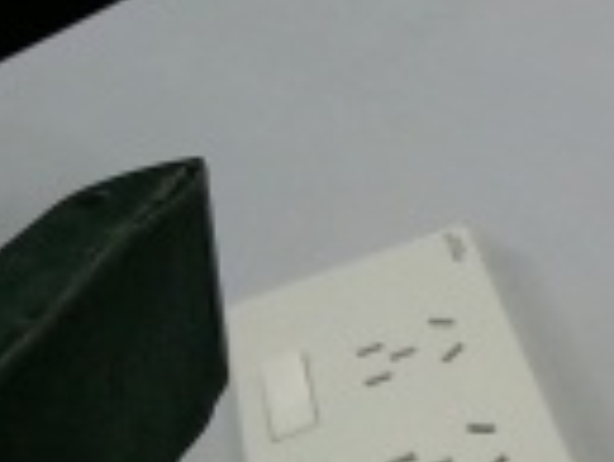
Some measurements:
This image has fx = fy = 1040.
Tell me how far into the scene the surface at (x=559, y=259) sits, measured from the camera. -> 36.2 cm
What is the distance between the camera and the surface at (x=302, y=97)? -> 49.1 cm
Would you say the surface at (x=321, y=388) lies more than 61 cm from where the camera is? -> Nope
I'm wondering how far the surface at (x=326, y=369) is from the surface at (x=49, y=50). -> 33.3 cm
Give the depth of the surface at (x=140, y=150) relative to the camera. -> 49.7 cm
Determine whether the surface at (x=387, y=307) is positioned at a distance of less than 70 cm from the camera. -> Yep
